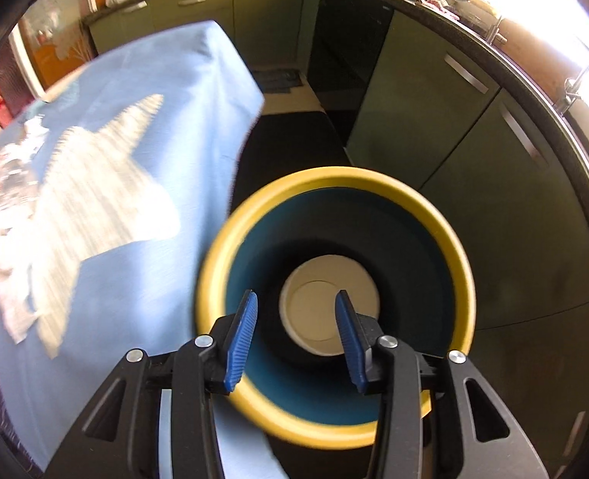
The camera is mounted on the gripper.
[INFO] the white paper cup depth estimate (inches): 11.5
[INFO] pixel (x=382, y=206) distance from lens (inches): 8.6
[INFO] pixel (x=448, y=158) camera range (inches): 17.5
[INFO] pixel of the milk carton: Not in frame.
